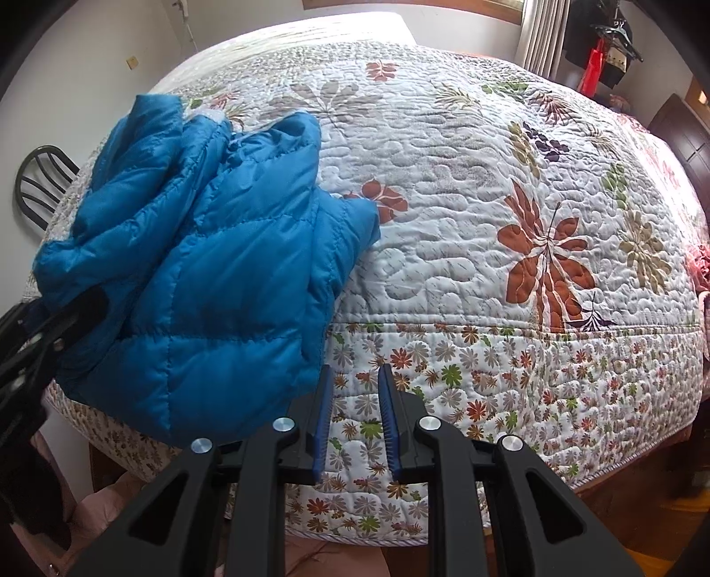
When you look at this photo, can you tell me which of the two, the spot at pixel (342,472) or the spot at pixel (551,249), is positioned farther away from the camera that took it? the spot at pixel (551,249)
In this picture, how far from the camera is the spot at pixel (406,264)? around 7.4 inches
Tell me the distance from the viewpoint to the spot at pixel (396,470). around 2.5 inches
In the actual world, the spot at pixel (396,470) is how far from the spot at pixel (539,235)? around 11.3 inches
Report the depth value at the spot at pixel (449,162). around 8.7 inches
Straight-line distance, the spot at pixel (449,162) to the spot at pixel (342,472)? around 10.5 inches
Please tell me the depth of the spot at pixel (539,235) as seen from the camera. around 9.5 inches
